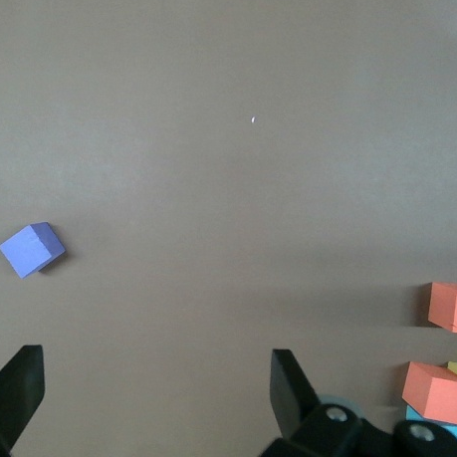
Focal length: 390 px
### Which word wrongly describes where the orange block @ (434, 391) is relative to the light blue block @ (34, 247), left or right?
left

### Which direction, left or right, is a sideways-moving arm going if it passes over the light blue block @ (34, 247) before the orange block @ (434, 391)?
right

